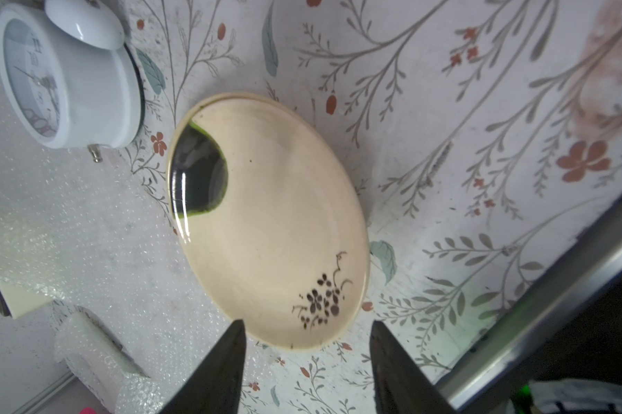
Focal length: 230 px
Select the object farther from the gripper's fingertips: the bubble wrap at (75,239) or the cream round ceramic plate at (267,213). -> bubble wrap
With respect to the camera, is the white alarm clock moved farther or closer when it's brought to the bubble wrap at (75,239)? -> farther
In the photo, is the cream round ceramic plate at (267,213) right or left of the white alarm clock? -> right
